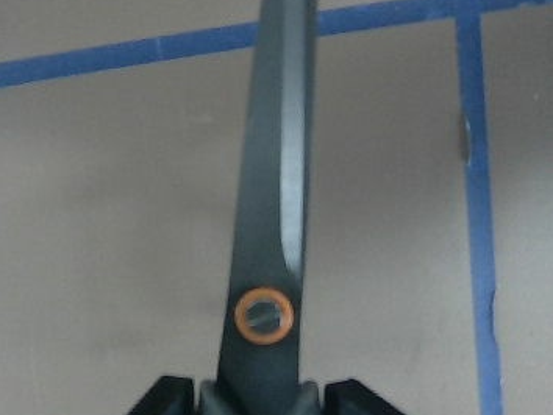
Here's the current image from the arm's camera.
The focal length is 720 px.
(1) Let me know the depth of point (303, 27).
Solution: approx. 13.7 centimetres
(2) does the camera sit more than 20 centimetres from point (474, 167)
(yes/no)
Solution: yes
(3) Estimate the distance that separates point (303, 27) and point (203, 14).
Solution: approx. 15.2 centimetres
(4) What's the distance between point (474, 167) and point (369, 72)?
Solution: approx. 5.7 centimetres
